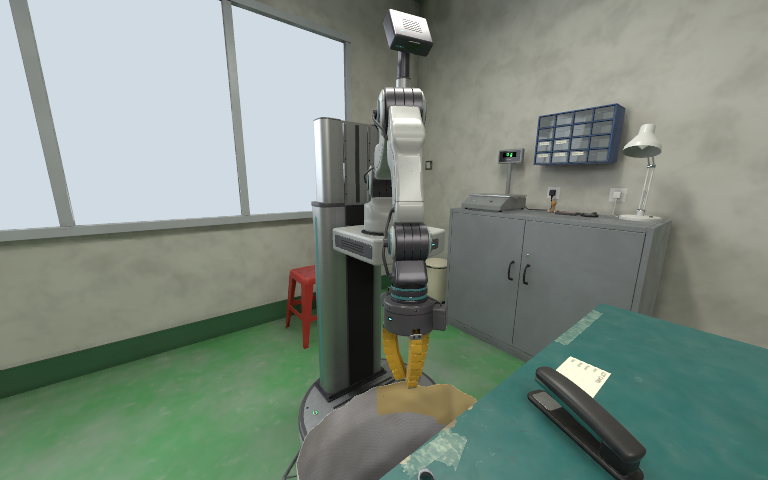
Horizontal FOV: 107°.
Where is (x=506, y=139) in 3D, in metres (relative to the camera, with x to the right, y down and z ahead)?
(0.924, -0.758, 2.144)

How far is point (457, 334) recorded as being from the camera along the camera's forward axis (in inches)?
81.48

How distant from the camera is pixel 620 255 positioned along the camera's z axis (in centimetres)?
131.9

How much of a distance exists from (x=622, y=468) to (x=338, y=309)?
0.866 m

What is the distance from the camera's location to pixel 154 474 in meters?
1.073

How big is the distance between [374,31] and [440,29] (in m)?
0.587

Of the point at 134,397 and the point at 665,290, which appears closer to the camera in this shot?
the point at 134,397

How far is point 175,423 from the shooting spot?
1.298 meters

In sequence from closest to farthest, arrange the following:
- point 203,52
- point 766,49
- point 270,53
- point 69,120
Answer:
point 766,49 < point 69,120 < point 203,52 < point 270,53

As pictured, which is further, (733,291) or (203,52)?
(203,52)

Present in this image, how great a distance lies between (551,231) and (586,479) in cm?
142.0

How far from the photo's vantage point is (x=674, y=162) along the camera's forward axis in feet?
4.818

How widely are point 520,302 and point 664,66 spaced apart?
1.432 metres

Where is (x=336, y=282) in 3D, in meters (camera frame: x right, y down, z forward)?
(-0.174, 0.156, 1.044)

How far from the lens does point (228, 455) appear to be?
45.22 inches

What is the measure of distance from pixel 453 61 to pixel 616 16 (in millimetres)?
1131

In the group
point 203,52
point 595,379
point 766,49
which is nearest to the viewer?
point 595,379

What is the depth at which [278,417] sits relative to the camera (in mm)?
1334

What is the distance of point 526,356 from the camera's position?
5.704ft

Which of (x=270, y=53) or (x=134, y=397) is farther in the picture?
(x=270, y=53)

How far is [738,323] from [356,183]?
6.335 feet

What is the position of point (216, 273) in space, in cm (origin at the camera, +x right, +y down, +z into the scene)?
(-115.1, 23.0, 195.3)

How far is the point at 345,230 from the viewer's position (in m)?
0.944
